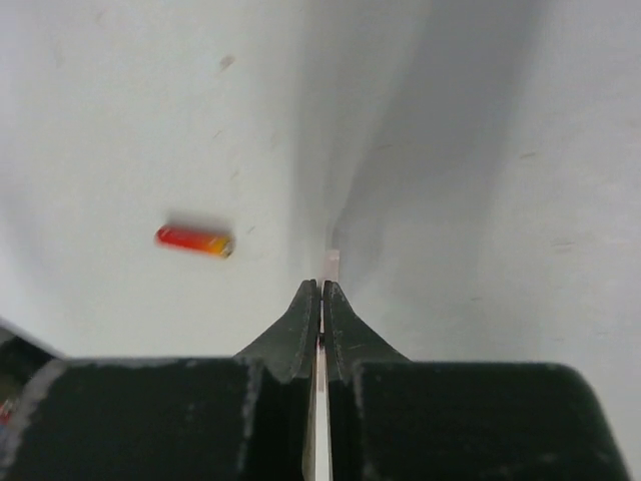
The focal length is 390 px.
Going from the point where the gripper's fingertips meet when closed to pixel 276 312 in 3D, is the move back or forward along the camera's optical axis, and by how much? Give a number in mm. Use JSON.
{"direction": "forward", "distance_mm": 50}

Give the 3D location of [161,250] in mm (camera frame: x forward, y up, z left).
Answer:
(221, -4, 92)

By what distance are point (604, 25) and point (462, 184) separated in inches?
2.26

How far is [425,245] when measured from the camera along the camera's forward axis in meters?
0.15

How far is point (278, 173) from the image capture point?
6.65 inches

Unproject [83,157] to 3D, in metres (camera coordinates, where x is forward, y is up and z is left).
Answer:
(0.220, 0.048, 0.137)

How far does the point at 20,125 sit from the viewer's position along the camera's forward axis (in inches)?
9.20

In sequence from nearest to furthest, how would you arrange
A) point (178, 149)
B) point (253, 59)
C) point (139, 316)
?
point (253, 59) < point (178, 149) < point (139, 316)

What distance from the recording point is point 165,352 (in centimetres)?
25.8

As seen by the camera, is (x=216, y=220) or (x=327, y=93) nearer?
(x=327, y=93)

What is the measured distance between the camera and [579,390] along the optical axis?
32 mm

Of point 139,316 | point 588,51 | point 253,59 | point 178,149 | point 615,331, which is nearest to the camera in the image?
point 588,51

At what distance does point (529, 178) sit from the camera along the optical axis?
12.7 centimetres

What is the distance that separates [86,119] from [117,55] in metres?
0.04

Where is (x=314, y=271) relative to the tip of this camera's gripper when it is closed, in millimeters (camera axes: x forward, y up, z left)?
(30, 4, 3)

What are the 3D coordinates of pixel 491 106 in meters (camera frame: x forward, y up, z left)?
(0.124, 0.044, -0.053)

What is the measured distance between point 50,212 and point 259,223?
166 mm

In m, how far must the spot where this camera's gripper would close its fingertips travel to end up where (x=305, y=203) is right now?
0.04

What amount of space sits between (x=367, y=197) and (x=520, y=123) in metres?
0.06

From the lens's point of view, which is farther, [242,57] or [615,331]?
[242,57]

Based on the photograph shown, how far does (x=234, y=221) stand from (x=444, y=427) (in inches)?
6.68

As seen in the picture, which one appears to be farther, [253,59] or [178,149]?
[178,149]

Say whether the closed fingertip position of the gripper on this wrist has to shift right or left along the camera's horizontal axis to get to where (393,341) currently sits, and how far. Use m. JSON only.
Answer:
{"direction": "right", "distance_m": 0.032}

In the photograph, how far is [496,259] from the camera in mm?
142

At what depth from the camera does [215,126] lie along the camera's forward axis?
0.17m

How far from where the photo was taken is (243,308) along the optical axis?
21.0 centimetres

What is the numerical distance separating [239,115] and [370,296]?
9.6 cm
